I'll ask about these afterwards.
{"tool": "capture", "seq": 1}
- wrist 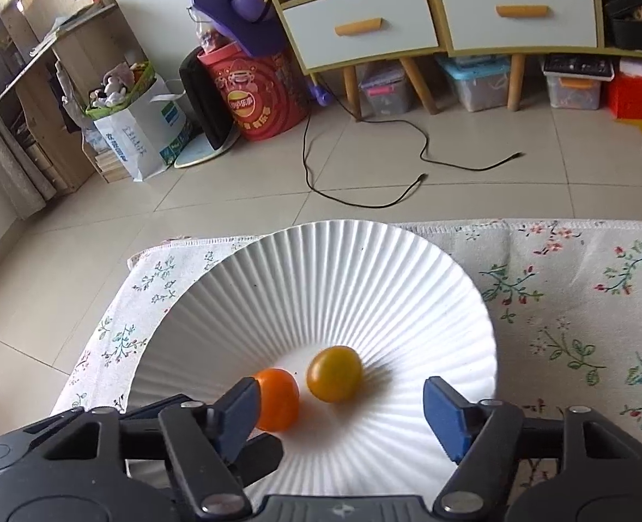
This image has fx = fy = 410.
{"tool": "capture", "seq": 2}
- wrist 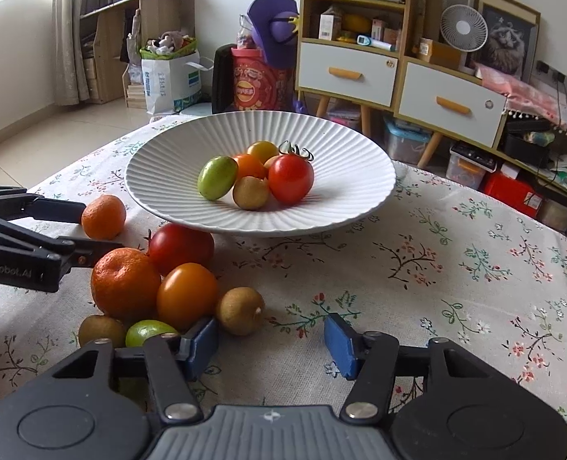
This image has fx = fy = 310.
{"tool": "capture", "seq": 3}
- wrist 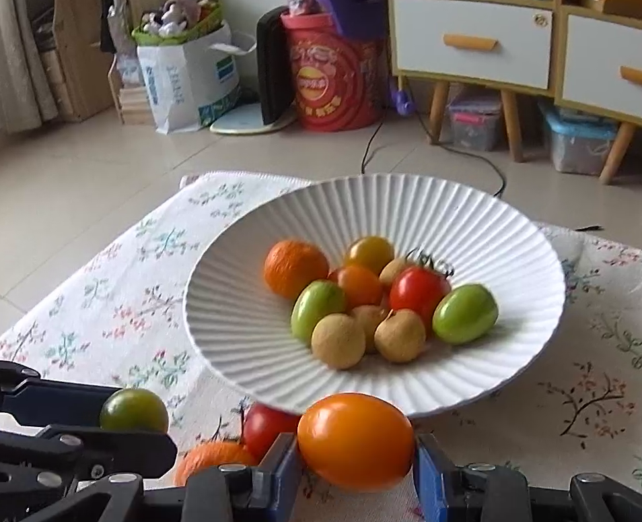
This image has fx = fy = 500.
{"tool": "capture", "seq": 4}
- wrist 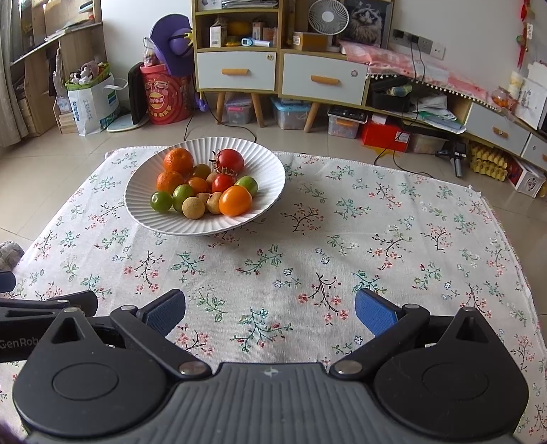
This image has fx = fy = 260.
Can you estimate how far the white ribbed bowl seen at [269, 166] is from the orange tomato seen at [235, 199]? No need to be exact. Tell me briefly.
They're about 95 millimetres apart.

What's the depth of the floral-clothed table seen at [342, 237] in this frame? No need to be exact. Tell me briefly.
311 millimetres from the camera.

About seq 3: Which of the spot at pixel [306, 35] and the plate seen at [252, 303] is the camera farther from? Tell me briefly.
The spot at pixel [306, 35] is the farther one.

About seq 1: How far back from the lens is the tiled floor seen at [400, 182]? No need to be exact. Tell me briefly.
The tiled floor seen at [400, 182] sits about 863 millimetres away.

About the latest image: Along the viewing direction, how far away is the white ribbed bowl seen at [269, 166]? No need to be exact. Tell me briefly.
Looks like 347 millimetres.

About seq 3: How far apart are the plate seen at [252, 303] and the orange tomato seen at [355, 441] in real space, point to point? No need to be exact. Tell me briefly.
Approximately 164 millimetres.

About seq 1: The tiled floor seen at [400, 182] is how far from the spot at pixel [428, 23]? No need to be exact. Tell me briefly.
About 388 millimetres.

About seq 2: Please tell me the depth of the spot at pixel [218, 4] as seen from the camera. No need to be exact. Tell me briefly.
I'd estimate 1244 millimetres.

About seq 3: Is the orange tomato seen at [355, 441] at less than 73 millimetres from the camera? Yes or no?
no

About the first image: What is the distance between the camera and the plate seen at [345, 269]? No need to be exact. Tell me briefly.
The plate seen at [345, 269] sits about 243 millimetres away.

